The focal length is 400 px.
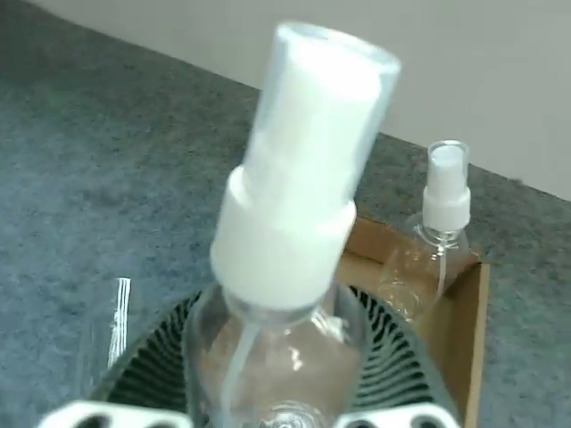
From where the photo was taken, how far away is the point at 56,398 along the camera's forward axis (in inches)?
9.53

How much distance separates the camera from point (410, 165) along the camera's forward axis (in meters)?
0.39

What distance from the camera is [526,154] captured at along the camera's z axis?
14.18 inches

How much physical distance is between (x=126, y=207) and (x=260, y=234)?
0.978ft

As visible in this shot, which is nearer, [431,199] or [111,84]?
[431,199]

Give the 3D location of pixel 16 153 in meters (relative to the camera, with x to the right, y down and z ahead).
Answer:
(-0.255, -0.055, 0.368)

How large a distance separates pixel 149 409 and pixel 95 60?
496 mm

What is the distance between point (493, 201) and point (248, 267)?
13.56 inches

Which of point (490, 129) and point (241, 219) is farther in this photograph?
point (490, 129)

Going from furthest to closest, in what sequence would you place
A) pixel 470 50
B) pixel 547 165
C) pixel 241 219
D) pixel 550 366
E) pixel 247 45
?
pixel 247 45 > pixel 547 165 > pixel 470 50 > pixel 550 366 > pixel 241 219

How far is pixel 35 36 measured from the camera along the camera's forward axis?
0.50 meters

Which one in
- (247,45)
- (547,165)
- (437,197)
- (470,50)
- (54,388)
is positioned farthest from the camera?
(247,45)

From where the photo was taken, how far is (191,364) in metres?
0.09

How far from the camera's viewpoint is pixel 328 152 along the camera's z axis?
6.5 centimetres

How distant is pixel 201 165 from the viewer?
37.1cm

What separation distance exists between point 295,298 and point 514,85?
32.8cm

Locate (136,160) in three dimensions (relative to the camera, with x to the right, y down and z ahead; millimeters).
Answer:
(-145, -49, 370)

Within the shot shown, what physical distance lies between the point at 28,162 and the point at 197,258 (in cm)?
19.1

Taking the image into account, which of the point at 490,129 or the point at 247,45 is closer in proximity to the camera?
the point at 490,129

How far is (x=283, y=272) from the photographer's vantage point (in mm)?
73

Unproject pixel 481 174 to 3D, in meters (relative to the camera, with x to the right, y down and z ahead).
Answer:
(0.177, -0.038, 0.384)

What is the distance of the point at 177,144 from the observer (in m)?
0.39

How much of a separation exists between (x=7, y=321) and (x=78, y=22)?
1.373ft
